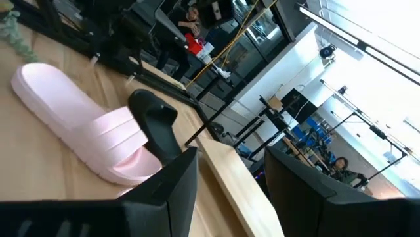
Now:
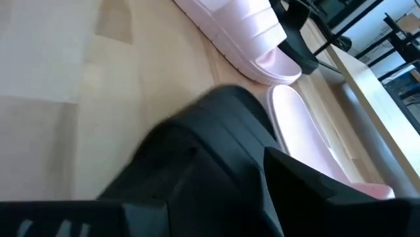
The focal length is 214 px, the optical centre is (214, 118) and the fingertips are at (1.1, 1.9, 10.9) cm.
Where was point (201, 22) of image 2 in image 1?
[62, 135]
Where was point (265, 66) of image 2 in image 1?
[124, 170]
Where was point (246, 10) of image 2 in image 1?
[104, 128]
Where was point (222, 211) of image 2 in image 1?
out of view
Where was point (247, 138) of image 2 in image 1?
out of view
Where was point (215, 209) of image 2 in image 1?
out of view
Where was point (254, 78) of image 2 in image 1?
[114, 180]
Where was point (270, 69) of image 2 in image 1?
[128, 172]
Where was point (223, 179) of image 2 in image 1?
out of view
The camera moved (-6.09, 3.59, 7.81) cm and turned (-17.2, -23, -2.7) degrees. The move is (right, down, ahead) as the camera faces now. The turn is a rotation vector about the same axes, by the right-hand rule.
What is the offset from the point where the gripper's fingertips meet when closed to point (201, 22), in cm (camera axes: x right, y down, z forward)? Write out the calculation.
In image 1: (62, 135)
Lens distortion: small
With the camera's turn undone = (62, 135) rotated by (17.2, 23, 2.7) degrees = (166, 67)
Parallax in y = 67 − 22 = 45 px
Pixels from centre = 67 − 118 = -51 px
Depth = (focal length × move down − pixels from centre × move ahead) / parallax = (214 × 3.59 − (-51) × 7.81) / 45 = (768.26 − (-398.31)) / 45 = 1166.57 / 45 = 25.9 cm
Right of the camera = (x − centre x) × depth / focal length = (201 − 214) × 25.9 / 214 = -1.6 cm
Down from the camera = (y − centre y) × depth / focal length = (22 − 118) × 25.9 / 214 = -11.6 cm
Offset = (right, down, depth) − fingertips = (-1.6, -11.6, 25.9) − (1.1, 1.9, 10.9) = (-2.7, -13.5, 15.0) cm
If I closed now, would that point be between the fingertips? no
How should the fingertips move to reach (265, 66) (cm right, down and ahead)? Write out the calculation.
In image 1: (124, 170)
Lens distortion: small
With the camera's turn undone = (124, 170) rotated by (17.2, 23, 2.7) degrees = (216, 101)
Parallax in x = 216 − 265 = -49 px
Pixels from centre = 216 − 214 = 2 px
Depth = (focal length × move right − pixels from centre × move ahead) / parallax = (214 × (-6.09) − 2 × 7.81) / (-49) = (-1303.26 − 15.62) / (-49) = -1318.88 / (-49) = 26.9 cm
Right of the camera = (x − centre x) × depth / focal length = (265 − 214) × 26.9 / 214 = 6.4 cm
Down from the camera = (y − centre y) × depth / focal length = (66 − 118) × 26.9 / 214 = -6.5 cm
Offset = (right, down, depth) − fingertips = (6.4, -6.5, 26.9) − (1.1, 1.9, 10.9) = (5.3, -8.4, 16.0) cm
If I closed now, would that point be between the fingertips? no
